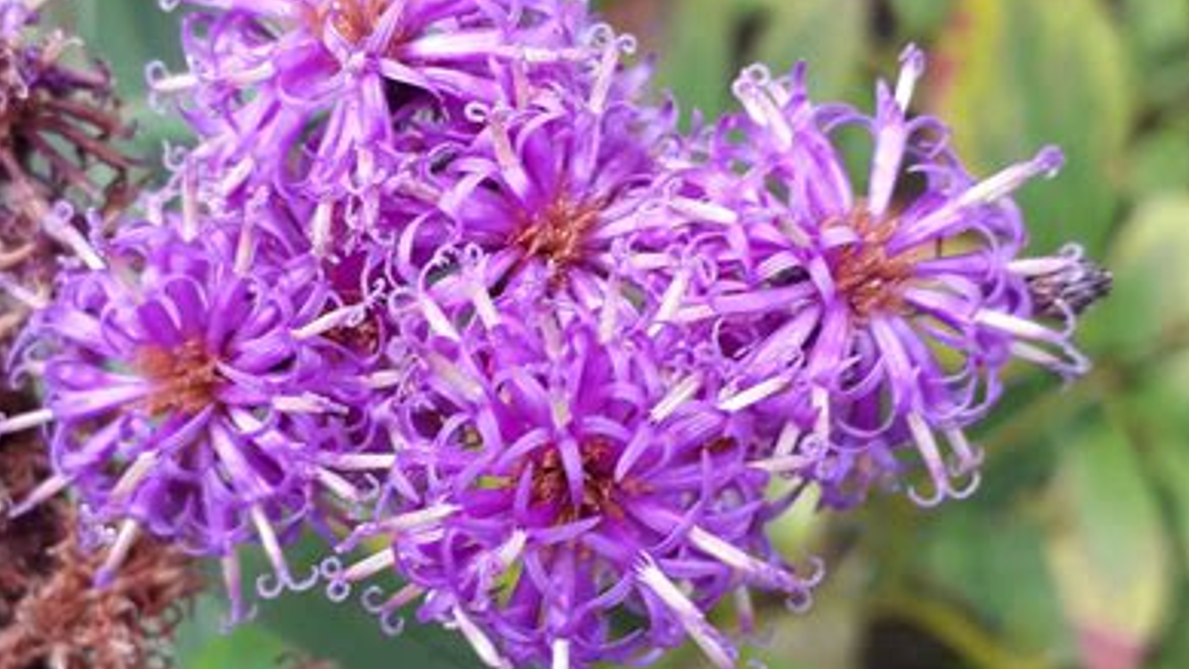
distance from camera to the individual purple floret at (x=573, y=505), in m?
Maybe 0.149 metres.
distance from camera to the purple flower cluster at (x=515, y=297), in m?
Maybe 0.149 metres.
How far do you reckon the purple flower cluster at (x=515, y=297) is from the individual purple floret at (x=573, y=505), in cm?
The distance is about 1.1 centimetres.
